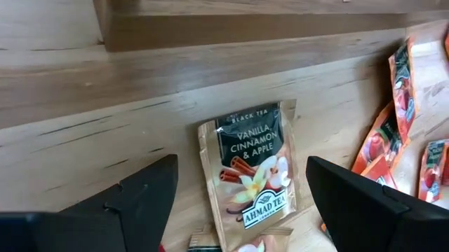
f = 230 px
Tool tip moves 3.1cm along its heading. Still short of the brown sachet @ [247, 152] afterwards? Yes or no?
no
